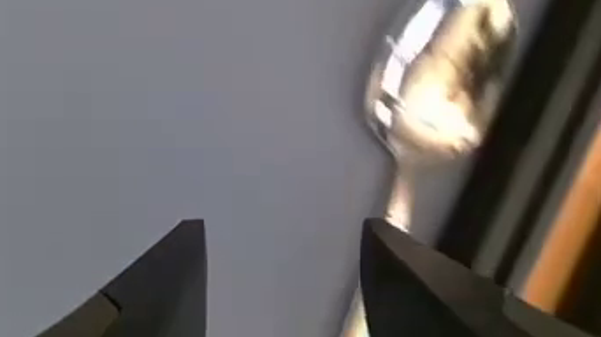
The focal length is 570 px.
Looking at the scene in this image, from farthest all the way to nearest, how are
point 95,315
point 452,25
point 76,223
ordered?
1. point 452,25
2. point 76,223
3. point 95,315

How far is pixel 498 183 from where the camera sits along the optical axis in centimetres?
17.8

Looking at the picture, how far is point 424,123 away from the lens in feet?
0.558

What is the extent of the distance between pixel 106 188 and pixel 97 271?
2.2 centimetres

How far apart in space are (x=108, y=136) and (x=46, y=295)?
0.045 m

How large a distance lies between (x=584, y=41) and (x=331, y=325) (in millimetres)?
110

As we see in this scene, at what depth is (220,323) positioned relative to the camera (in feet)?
0.526

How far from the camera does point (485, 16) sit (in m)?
0.168

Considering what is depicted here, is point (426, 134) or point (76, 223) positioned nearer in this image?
point (76, 223)

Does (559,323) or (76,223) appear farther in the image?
(76,223)

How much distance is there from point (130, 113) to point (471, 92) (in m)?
0.096

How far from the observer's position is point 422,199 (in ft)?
0.580

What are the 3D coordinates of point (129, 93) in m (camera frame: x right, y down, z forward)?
(-0.044, -0.019, 0.143)

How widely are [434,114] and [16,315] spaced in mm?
126

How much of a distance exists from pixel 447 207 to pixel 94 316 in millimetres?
133

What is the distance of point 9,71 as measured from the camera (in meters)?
0.133

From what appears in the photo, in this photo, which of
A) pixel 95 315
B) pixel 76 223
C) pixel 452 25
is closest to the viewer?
pixel 95 315

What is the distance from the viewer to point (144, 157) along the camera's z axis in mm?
147

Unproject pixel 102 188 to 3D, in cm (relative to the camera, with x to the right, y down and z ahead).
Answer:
(-5.1, 0.5, 14.4)

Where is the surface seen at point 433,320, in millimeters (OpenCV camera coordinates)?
(18, 21, 82)

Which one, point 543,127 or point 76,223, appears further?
point 543,127

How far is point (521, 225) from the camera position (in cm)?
17.9

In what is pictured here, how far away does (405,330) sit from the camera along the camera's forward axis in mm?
91
